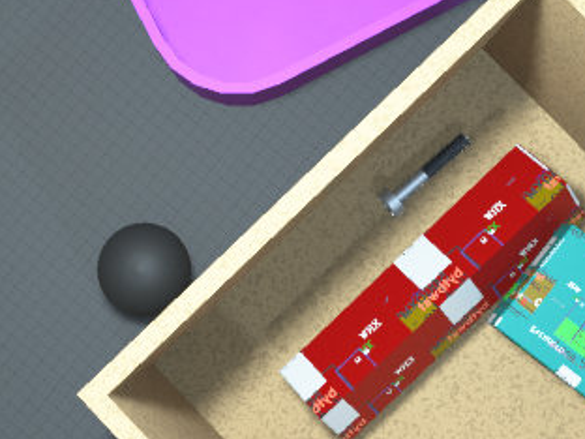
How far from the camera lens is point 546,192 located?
82.2cm

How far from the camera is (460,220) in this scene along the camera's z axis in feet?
2.747

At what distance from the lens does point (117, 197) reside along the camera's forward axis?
0.881 meters

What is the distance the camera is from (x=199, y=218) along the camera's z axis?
88.0cm

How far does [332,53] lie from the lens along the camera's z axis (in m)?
0.819

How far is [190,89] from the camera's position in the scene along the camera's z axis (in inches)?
34.67

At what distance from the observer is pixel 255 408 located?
873mm
